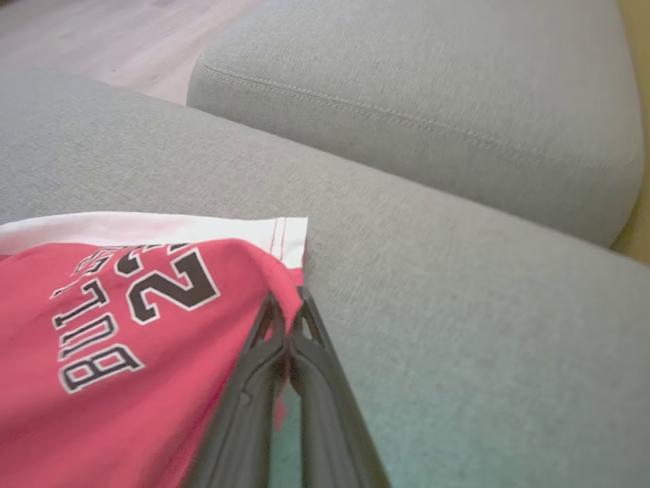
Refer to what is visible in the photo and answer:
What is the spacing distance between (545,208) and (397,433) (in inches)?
12.70

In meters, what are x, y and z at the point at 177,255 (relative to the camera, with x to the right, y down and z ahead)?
(-0.061, 0.004, 0.132)

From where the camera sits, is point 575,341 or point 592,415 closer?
point 592,415

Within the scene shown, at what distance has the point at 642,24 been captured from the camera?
1.783 feet

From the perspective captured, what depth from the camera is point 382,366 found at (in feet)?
0.499

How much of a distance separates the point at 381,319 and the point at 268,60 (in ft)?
1.264

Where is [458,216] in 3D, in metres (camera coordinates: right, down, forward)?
(0.086, -0.017, 0.232)

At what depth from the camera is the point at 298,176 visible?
0.812 feet

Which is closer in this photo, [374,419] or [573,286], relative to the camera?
[374,419]

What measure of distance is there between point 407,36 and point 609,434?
0.438 metres

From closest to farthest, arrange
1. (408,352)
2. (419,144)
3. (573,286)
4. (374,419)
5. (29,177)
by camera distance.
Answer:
1. (374,419)
2. (408,352)
3. (573,286)
4. (29,177)
5. (419,144)

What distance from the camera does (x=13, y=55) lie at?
122.3 cm

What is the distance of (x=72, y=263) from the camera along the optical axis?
0.466 ft

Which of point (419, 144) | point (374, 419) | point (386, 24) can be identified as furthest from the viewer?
point (386, 24)

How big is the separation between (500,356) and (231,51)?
0.476m

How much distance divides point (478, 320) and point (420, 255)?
0.048 m

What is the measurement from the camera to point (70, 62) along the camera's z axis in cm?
119.0

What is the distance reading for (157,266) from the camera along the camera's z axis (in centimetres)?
13.1

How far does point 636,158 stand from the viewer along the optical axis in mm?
357

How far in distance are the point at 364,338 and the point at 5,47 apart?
1.999 metres

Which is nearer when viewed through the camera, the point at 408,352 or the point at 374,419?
the point at 374,419

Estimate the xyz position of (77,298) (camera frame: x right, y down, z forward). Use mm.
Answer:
(-103, 22, 126)

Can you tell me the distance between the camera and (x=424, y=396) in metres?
0.145
